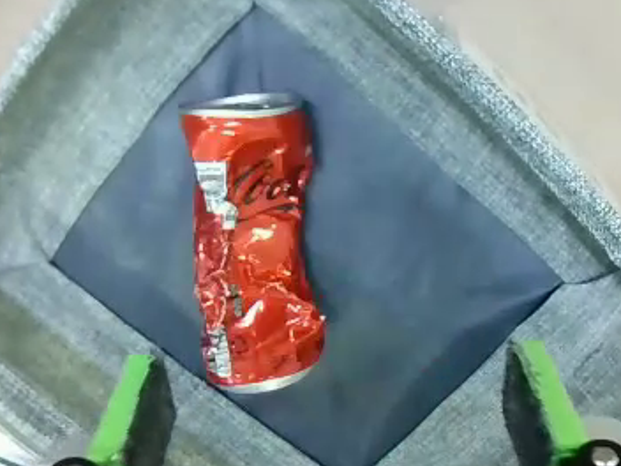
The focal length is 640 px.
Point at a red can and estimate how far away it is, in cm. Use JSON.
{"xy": [251, 142], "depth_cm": 24.2}
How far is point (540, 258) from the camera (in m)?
0.296
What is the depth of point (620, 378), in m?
0.268
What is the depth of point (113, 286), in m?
0.298
